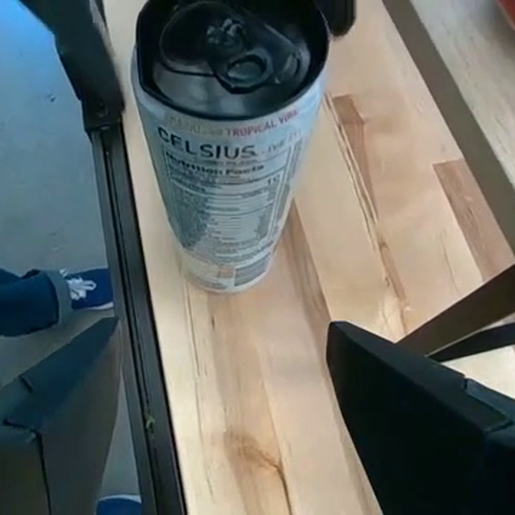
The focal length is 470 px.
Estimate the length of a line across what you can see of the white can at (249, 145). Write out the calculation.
True size ≈ 5.0 cm
Edge pixels: (148, 145), (306, 145)
Apparent size = 306 - 148 = 158 px
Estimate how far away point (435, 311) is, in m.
0.25
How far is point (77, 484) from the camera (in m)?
0.07
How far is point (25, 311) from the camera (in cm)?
95.7
